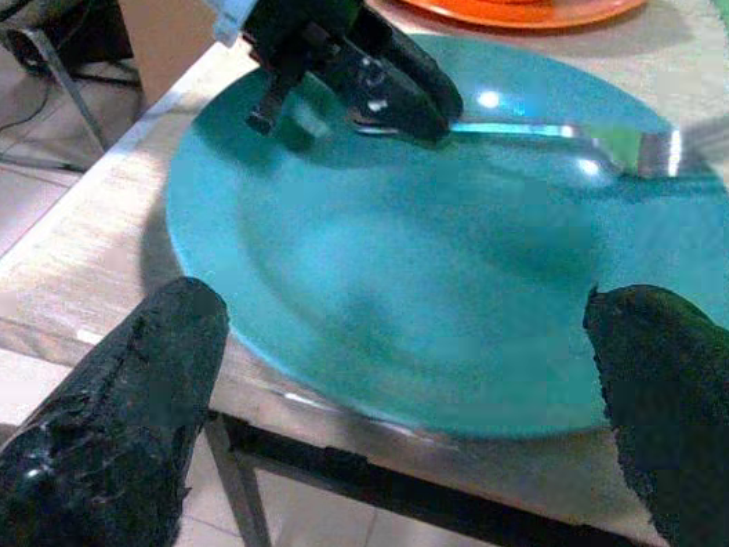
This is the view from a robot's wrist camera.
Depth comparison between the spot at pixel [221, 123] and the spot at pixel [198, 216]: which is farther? spot at pixel [221, 123]
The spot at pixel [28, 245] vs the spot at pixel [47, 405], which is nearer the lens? spot at pixel [47, 405]
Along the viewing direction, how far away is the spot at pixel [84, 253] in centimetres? 22.2
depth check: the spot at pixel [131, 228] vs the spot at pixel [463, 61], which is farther spot at pixel [463, 61]
